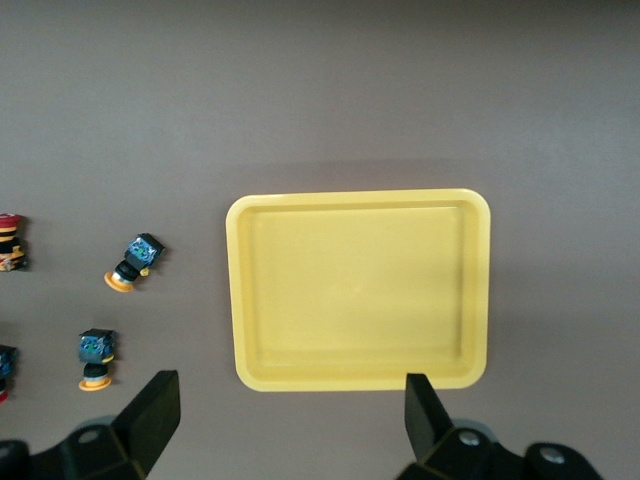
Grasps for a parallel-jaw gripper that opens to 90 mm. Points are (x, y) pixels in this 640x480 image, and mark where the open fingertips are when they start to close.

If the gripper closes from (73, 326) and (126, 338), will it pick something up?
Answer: Yes

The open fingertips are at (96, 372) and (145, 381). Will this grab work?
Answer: No

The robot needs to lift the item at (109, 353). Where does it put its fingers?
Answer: [[76, 351], [126, 358]]

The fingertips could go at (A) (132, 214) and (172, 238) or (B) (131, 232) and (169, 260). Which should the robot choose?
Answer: B

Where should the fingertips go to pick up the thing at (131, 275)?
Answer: [[123, 248], [157, 276]]

